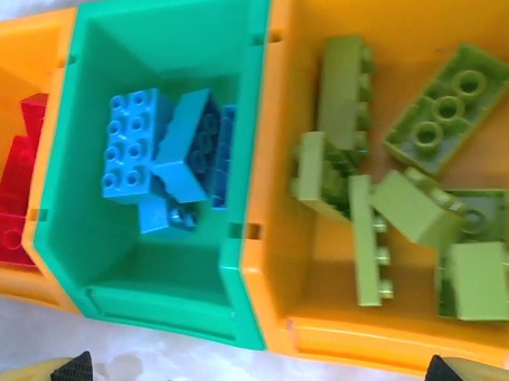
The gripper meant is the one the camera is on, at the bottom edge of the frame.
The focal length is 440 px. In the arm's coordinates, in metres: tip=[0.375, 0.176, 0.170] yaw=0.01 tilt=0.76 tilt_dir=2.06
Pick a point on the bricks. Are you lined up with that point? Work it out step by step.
Bricks: pixel (133, 148)
Spot straight below the gripper: (357, 341)
Error right in the picture: about -0.116 m
Error up in the picture: about 0.103 m
Picture right, in the arm's axes = (cos(yaw), sin(yaw)) = (cos(0.01), sin(0.01)) = (1.000, 0.010)
Picture up, in the arm's axes = (-sin(yaw), cos(yaw)) = (-0.010, 1.000)
Move = error right * picture right + error up * picture up = -0.116 * (1.000, 0.010) + 0.103 * (-0.010, 1.000) = (-0.117, 0.102) m
New position = tip + move = (0.375, 0.176) + (-0.117, 0.102) = (0.258, 0.278) m
Distance to move = sqrt((-0.117)^2 + 0.102^2) = 0.155 m
Lined up (within 0.02 m)? 0.155 >= 0.02, so no
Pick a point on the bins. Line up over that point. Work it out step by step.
Bins: pixel (165, 304)
Spot straight below the gripper: (357, 341)
Error right in the picture: about -0.101 m
Error up in the picture: about 0.017 m
Picture right, in the arm's axes = (cos(yaw), sin(yaw)) = (cos(0.01), sin(0.01)) = (1.000, 0.010)
Picture up, in the arm's axes = (-sin(yaw), cos(yaw)) = (-0.010, 1.000)
Move = error right * picture right + error up * picture up = -0.101 * (1.000, 0.010) + 0.017 * (-0.010, 1.000) = (-0.101, 0.016) m
New position = tip + move = (0.375, 0.176) + (-0.101, 0.016) = (0.274, 0.192) m
Distance to move = sqrt((-0.101)^2 + 0.016^2) = 0.102 m
Lined up before the move (within 0.02 m)? 0.102 >= 0.02, so no
